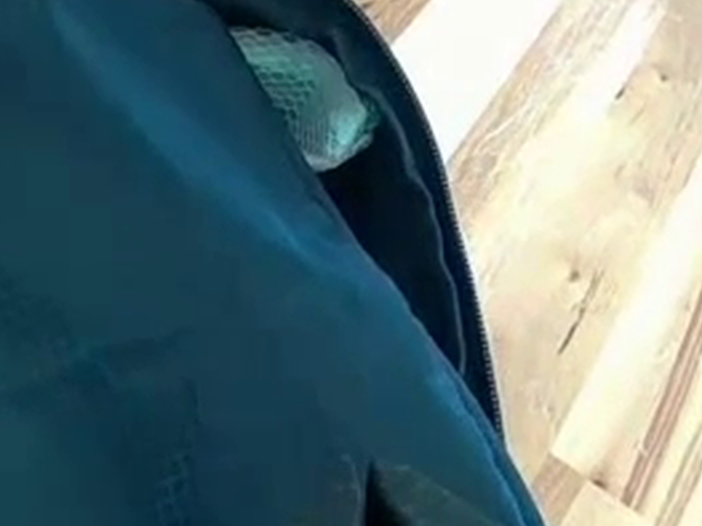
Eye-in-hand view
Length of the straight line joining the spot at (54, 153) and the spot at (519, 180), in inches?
8.4

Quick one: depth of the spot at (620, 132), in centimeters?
38.3

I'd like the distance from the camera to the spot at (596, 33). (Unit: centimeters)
41.0

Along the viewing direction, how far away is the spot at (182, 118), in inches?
7.9

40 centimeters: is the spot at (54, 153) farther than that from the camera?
No.

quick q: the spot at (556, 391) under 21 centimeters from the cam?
No.

